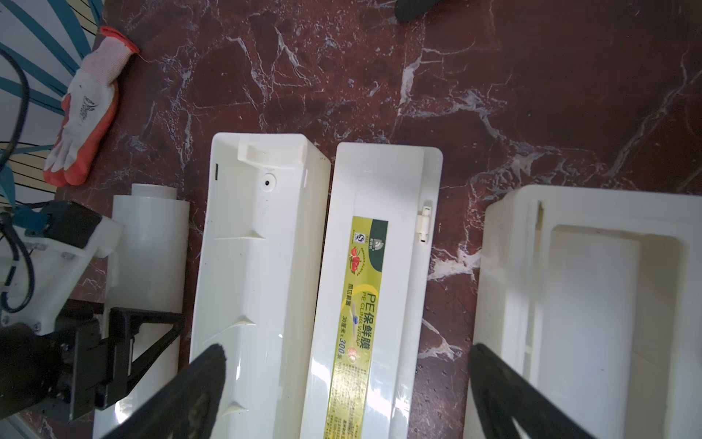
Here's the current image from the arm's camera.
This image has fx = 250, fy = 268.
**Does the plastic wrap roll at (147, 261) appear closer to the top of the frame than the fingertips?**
Yes.

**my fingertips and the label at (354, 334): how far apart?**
115 mm.

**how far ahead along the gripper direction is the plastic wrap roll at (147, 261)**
138 mm.

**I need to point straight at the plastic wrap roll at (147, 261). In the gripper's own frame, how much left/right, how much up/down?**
Left 200 mm / down 60 mm.

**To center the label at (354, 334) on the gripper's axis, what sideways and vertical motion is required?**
Right 7 mm / down 84 mm.

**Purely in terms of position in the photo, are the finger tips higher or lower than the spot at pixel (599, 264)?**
Lower.

